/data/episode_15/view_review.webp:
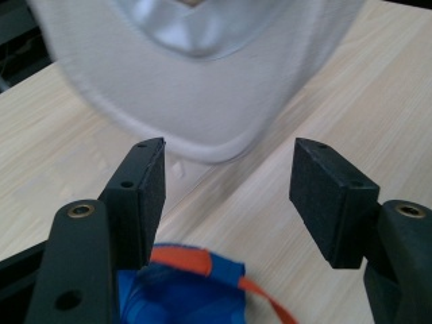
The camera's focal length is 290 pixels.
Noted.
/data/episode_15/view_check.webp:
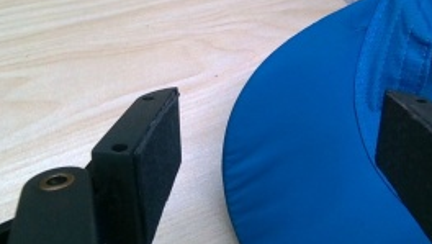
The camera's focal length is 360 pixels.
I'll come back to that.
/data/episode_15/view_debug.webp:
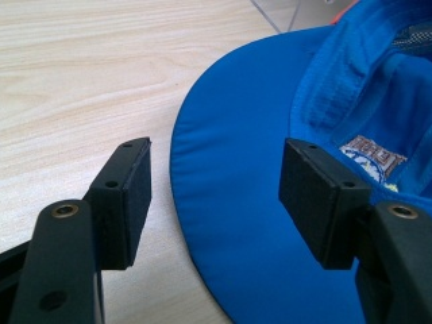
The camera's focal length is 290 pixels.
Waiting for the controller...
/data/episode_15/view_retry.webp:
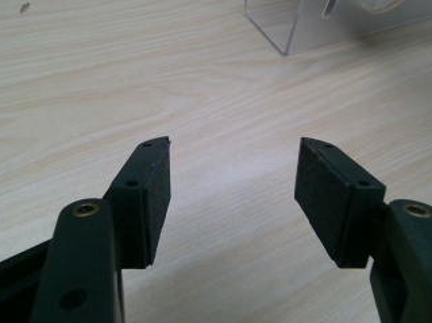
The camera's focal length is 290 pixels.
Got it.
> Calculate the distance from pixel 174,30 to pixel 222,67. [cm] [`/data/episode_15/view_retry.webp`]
5.7
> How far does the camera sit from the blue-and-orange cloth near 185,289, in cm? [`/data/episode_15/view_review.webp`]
22.0
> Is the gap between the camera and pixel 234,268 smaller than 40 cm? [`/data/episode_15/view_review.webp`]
Yep
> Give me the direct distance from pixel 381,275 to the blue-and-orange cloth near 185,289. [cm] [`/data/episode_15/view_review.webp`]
17.6
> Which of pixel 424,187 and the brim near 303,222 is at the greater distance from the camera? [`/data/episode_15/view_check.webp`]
brim near 303,222
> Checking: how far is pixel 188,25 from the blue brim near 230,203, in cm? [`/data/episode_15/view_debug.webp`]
16.3
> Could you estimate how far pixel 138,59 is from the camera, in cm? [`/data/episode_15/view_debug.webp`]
19.9
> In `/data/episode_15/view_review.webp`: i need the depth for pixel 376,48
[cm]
37.4
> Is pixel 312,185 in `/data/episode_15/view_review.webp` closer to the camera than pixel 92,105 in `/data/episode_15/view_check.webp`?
Yep
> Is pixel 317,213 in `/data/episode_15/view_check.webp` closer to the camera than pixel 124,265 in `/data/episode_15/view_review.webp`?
Nope
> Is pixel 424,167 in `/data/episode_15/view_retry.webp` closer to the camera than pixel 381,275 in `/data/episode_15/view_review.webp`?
Nope
